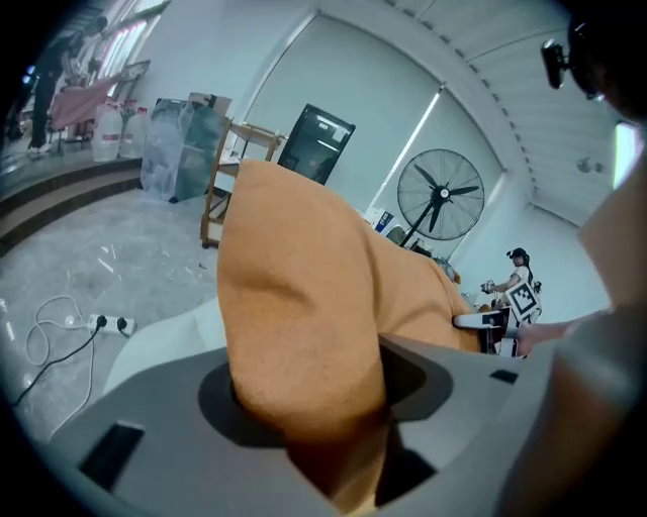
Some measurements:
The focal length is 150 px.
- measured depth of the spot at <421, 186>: 108.5 centimetres
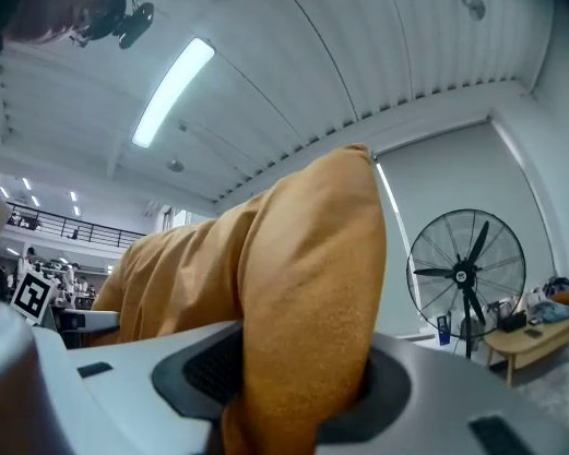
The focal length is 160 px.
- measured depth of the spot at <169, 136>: 158.9 centimetres
